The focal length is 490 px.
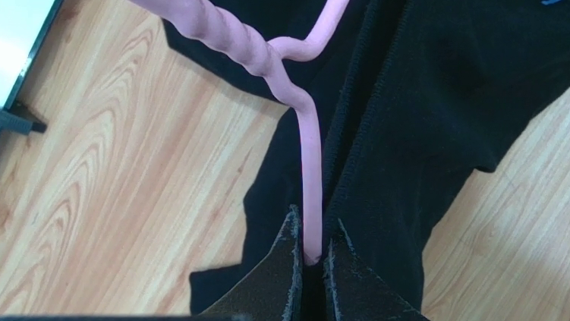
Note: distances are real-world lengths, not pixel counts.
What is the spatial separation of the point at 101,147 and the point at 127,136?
0.087ft

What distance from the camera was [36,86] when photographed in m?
0.444

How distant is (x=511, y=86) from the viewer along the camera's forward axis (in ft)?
0.874

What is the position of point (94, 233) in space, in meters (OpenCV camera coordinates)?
(-0.154, 0.060, 0.411)

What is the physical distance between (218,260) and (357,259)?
27.4 cm

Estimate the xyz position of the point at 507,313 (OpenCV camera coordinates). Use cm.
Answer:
(13.8, 9.5, 29.4)

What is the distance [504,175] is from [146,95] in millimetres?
274

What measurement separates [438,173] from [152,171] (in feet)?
0.744

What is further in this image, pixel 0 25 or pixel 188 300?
pixel 0 25

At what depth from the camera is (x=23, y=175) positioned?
442 millimetres

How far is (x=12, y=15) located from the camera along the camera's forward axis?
0.404m

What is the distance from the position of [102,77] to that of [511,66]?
1.038 feet

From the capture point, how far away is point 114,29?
41.7 cm

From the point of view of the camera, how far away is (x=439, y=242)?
312mm

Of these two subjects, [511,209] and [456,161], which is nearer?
[456,161]

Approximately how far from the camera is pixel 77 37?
16.97 inches

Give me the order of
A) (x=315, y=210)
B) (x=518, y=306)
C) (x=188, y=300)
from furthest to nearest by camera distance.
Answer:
(x=188, y=300)
(x=518, y=306)
(x=315, y=210)

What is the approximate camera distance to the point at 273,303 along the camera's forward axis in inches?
3.28

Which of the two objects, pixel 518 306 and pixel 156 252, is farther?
pixel 156 252

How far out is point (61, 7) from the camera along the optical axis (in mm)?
439

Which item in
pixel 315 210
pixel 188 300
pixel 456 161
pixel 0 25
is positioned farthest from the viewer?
pixel 0 25

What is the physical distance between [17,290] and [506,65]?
426 millimetres

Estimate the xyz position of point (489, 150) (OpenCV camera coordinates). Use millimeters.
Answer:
(117, -6, 274)
